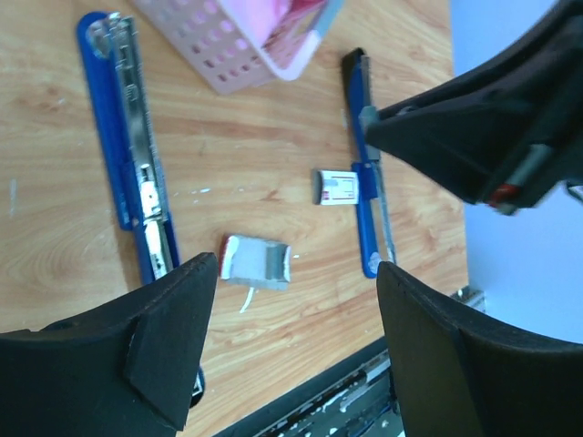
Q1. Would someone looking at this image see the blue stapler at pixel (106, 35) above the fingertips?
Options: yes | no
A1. yes

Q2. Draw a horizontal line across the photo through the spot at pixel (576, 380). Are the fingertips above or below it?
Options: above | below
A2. above

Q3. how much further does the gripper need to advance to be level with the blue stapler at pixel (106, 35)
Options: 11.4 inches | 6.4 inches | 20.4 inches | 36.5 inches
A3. 6.4 inches

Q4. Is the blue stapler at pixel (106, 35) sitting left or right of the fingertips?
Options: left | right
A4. left

